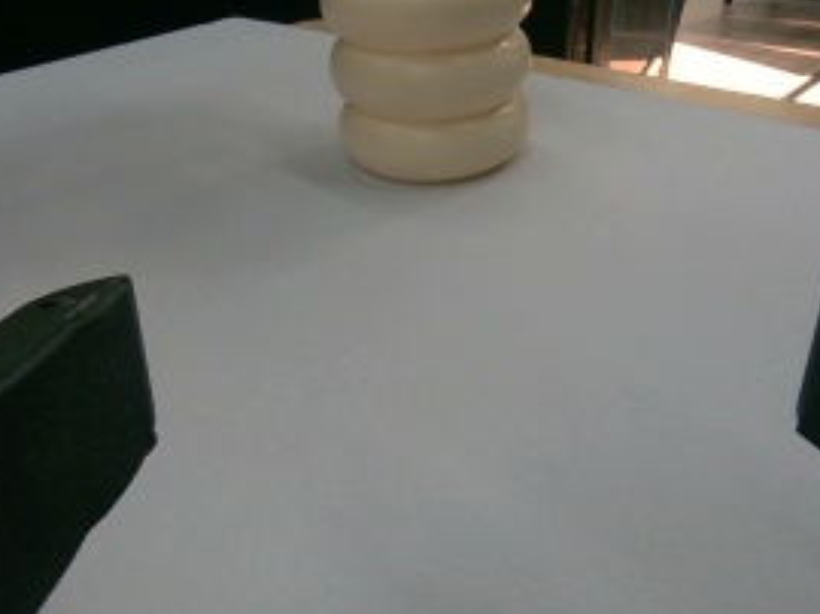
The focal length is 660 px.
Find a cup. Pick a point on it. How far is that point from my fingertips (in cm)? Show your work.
Where the fingertips would meet: pixel (479, 348), depth ≈ 11.2 cm
Cup: pixel (432, 74), depth ≈ 30.3 cm
Ahead = object depth - fingertip depth = 30.3 - 11.2 = 19.1 cm
Right of the fingertips ≈ -0.6 cm
Down from the fingertips ≈ -11.4 cm
Straight-line distance = √(ahead² + right² + down²) = √(19.1² + (-0.6)² + (-11.4)²) = 22.3 cm
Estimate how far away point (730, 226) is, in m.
0.289
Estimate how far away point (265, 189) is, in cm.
34.6
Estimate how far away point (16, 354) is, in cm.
6.7
